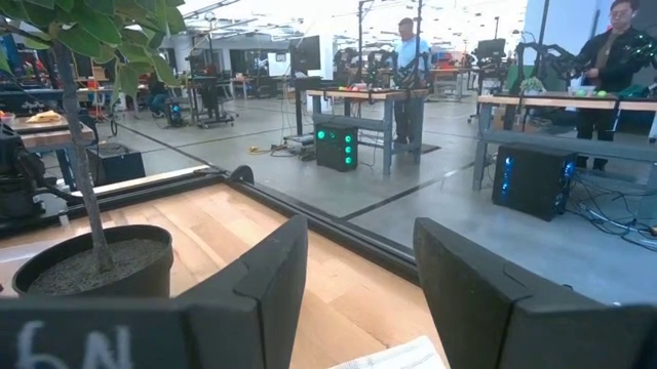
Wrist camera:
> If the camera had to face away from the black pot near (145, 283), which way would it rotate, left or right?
right
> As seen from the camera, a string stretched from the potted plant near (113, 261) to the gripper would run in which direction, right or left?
right
